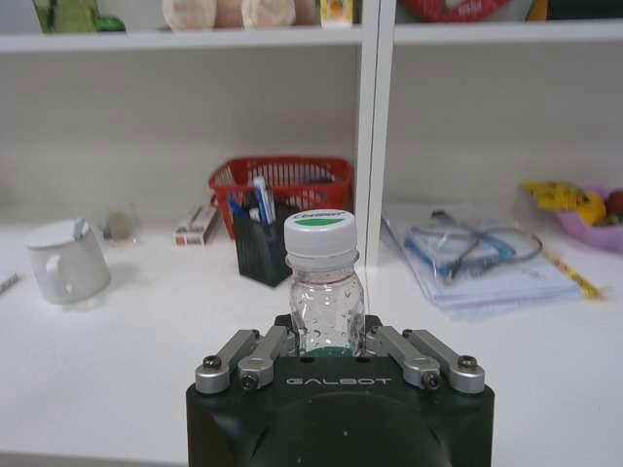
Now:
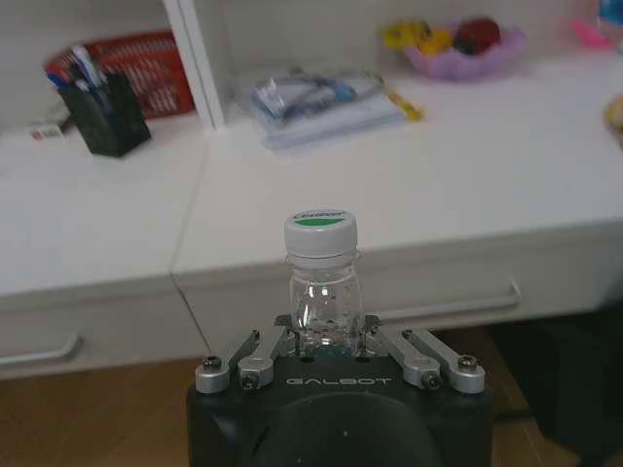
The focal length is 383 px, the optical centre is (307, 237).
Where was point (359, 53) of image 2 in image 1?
[496, 202]
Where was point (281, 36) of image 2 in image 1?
[422, 175]
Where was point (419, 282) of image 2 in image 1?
out of view
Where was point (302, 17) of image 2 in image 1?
[447, 161]
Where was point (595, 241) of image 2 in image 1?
out of view
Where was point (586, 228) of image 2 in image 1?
out of view
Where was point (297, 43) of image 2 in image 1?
[436, 183]
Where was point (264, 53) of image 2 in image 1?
[400, 188]
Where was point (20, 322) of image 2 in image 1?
out of view
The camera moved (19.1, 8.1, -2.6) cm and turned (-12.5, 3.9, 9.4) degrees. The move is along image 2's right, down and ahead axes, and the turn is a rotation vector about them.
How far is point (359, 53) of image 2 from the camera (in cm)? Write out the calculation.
In image 1: (496, 202)
Lens distortion: small
Without the rotation = (496, 202) rotated by (12.5, -3.9, -9.4) degrees = (458, 88)
Parallax in x = 458 - 359 = 99 px
Pixels from centre = 458 - 307 = 151 px
Depth = (focal length · move right - pixels from centre · move ahead) / parallax = (383 · 19.1 - 151 · (-2.6)) / 99 = (7315.3 - (-392.6)) / 99 = 7707.9 / 99 = 77.9 cm
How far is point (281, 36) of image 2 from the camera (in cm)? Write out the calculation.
In image 1: (422, 175)
Lens distortion: small
Without the rotation = (422, 175) rotated by (12.5, -3.9, -9.4) degrees = (382, 70)
Parallax in x = 382 - 281 = 101 px
Pixels from centre = 382 - 307 = 75 px
Depth = (focal length · move right - pixels from centre · move ahead) / parallax = (383 · 19.1 - 75 · (-2.6)) / 101 = (7315.3 - (-195)) / 101 = 7510.3 / 101 = 74.4 cm
